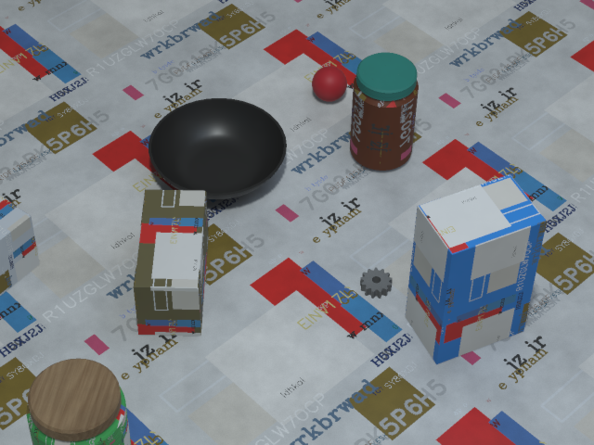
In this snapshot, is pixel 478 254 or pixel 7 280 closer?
pixel 478 254

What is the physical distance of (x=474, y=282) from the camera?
132.8cm

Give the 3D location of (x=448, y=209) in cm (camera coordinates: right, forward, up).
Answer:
(13.7, 131.6, 1.2)

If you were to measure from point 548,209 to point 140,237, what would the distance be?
1.445 ft

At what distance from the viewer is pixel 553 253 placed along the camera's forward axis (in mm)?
1499

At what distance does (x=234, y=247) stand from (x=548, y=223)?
33.1 cm

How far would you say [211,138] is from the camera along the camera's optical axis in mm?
1596

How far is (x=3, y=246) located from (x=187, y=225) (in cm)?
18.0

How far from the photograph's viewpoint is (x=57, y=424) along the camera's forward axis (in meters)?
1.17

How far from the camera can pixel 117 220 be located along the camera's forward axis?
1.52m

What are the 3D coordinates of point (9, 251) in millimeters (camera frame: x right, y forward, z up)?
(-282, 1425, -29)

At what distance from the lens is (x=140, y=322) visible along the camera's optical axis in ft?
4.61

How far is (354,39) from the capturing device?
5.645ft

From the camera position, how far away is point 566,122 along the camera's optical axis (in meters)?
1.63

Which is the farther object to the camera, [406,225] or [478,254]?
[406,225]

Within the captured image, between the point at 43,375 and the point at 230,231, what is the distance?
0.36m

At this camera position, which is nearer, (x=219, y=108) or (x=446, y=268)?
(x=446, y=268)
